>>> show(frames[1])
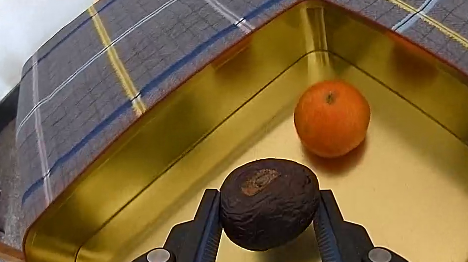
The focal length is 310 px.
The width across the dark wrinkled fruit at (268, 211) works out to 1.4 inches.
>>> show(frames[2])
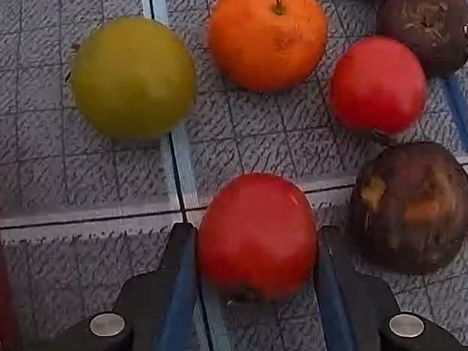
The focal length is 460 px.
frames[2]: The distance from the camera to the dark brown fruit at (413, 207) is 4.6 inches.
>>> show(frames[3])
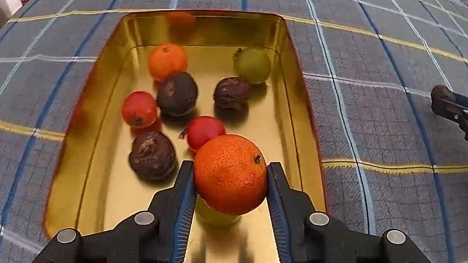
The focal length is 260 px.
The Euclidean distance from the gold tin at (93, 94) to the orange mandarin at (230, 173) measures 6.3 inches.
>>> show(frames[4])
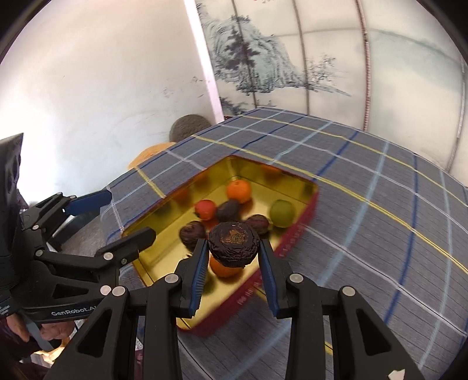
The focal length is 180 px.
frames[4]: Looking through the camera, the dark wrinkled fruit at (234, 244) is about 4.4 inches away.
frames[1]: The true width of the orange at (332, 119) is 1.6 inches.
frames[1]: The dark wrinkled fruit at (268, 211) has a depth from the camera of 4.1 inches.
